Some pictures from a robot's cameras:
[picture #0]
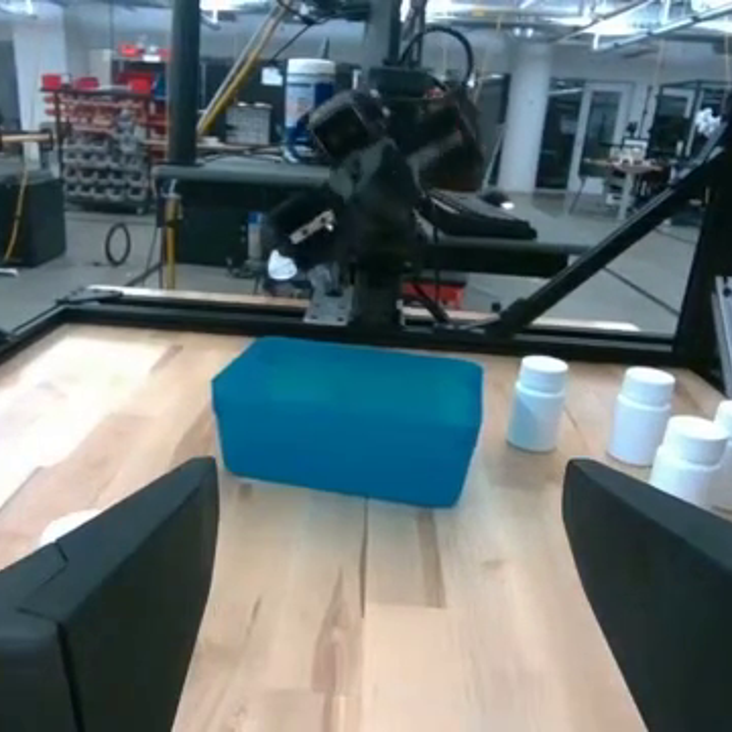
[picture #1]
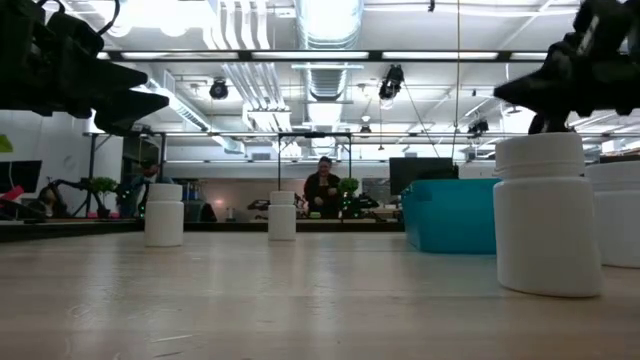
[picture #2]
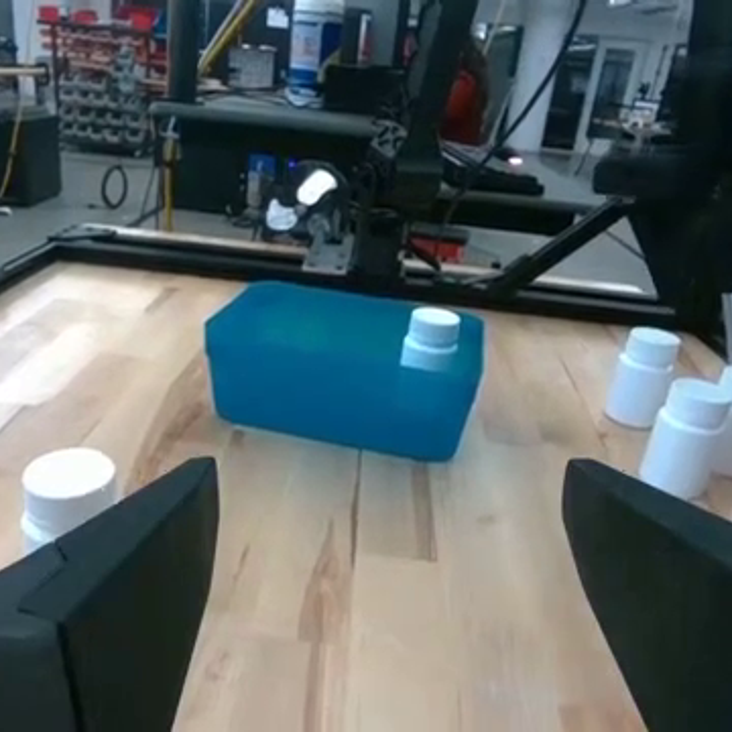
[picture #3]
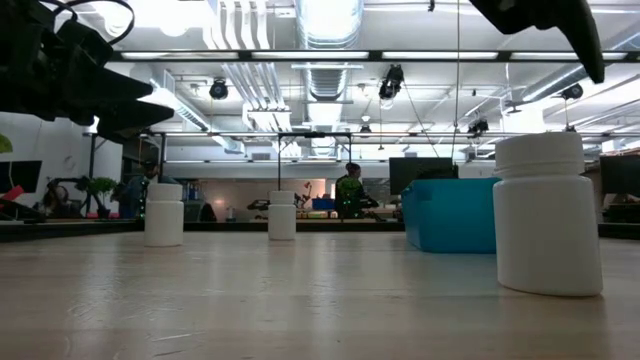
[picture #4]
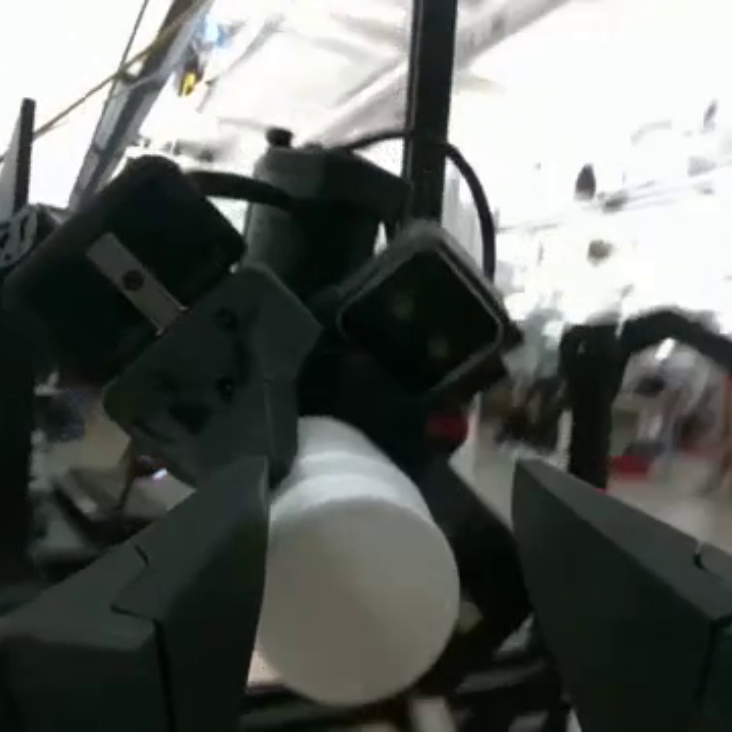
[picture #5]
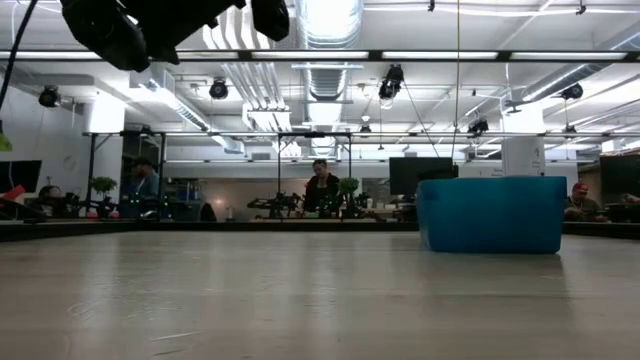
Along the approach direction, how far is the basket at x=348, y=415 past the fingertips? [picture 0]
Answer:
31.5 cm
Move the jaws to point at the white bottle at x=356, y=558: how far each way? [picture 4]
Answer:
left 0.6 cm and down 1.6 cm
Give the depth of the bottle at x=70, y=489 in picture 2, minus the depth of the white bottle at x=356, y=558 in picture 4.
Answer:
16.2 cm
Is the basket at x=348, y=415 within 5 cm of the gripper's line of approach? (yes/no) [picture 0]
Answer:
no
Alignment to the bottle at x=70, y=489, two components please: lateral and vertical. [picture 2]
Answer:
left 12.4 cm and down 8.7 cm
